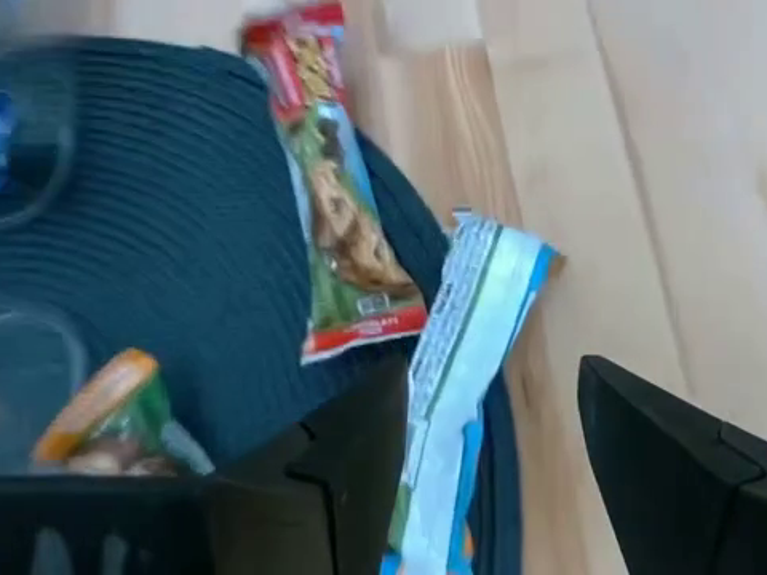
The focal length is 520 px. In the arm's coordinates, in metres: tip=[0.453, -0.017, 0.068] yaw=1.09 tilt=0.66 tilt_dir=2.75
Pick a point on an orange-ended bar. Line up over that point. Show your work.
Orange-ended bar: pixel (107, 406)
Going straight down, the gripper lands at: (493, 411)
Gap right in the image: about -0.120 m
Gap up in the image: about -0.001 m
Image right, in the arm's axes = (cos(yaw), sin(yaw)) = (cos(1.09), sin(1.09)) = (0.462, 0.887)
Image up, in the arm's axes = (-sin(yaw), cos(yaw)) = (-0.887, 0.462)
Move = gap right * image right + gap up * image up = -0.120 * (0.462, 0.887) + (-0.001) * (-0.887, 0.462) = (-0.055, -0.107) m
Goal = tip + move = (0.453, -0.017) + (-0.055, -0.107) = (0.398, -0.124) m
Distance to move = sqrt((-0.055)^2 + (-0.107)^2) = 0.120 m
Lined up already (within 0.02 m)? 0.120 >= 0.02, so no
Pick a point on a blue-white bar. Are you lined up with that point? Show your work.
Blue-white bar: pixel (470, 345)
Going straight down, the gripper lands at: (493, 411)
Gap right in the image: about -0.007 m
Gap up in the image: about 0.016 m
Image right, in the arm's axes = (cos(yaw), sin(yaw)) = (cos(1.09), sin(1.09)) = (0.462, 0.887)
Image up, in the arm's axes = (-sin(yaw), cos(yaw)) = (-0.887, 0.462)
Move = gap right * image right + gap up * image up = -0.007 * (0.462, 0.887) + 0.016 * (-0.887, 0.462) = (-0.017, 0.001) m
Goal = tip + move = (0.453, -0.017) + (-0.017, 0.001) = (0.436, -0.016) m
Distance to move = sqrt((-0.017)^2 + 0.001^2) = 0.017 m
Lined up (within 0.02 m)? 0.017 < 0.02, so yes
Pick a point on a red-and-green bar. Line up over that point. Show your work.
Red-and-green bar: pixel (334, 208)
Going straight down, the gripper lands at: (493, 411)
Gap right in the image: about -0.051 m
Gap up in the image: about 0.063 m
Image right, in the arm's axes = (cos(yaw), sin(yaw)) = (cos(1.09), sin(1.09)) = (0.462, 0.887)
Image up, in the arm's axes = (-sin(yaw), cos(yaw)) = (-0.887, 0.462)
Move = gap right * image right + gap up * image up = -0.051 * (0.462, 0.887) + 0.063 * (-0.887, 0.462) = (-0.079, -0.016) m
Goal = tip + move = (0.453, -0.017) + (-0.079, -0.016) = (0.374, -0.033) m
Distance to move = sqrt((-0.079)^2 + (-0.016)^2) = 0.081 m
Lined up already (within 0.02 m)? 0.081 >= 0.02, so no
